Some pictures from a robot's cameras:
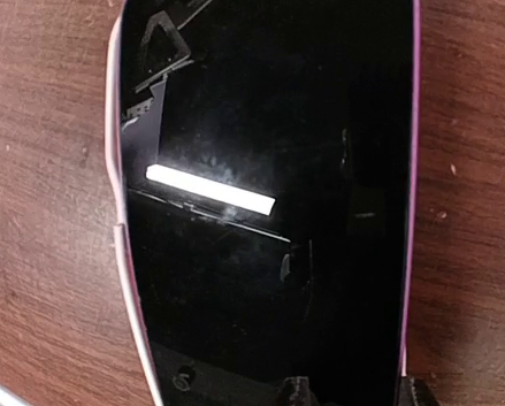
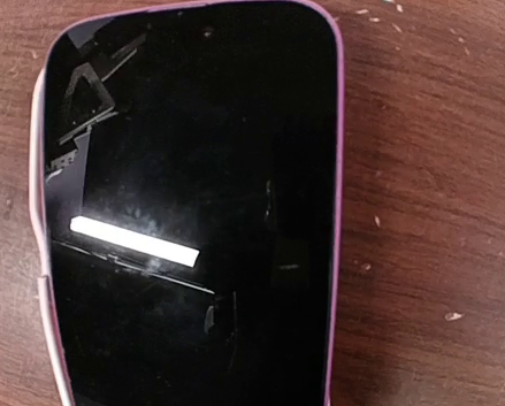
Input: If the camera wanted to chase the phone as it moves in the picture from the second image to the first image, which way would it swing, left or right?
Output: Right.
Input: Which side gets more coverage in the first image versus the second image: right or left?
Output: Left.
